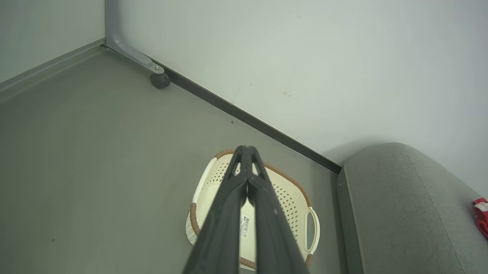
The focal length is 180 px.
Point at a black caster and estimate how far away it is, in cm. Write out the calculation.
Pixel: (160, 79)
Edge pixels: (151, 81), (169, 80)
Apparent span = √((169 - 151)² + (81 - 80)²) = 18 px
Real span ≈ 6.4 cm
Distance = focal length × real span / apparent span = 180 × 6.4 / 18 = 64.0 cm
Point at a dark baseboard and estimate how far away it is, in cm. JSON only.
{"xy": [180, 81], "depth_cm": 69.4}
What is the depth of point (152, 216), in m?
0.43
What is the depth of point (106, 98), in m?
0.54
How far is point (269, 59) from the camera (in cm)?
58.3
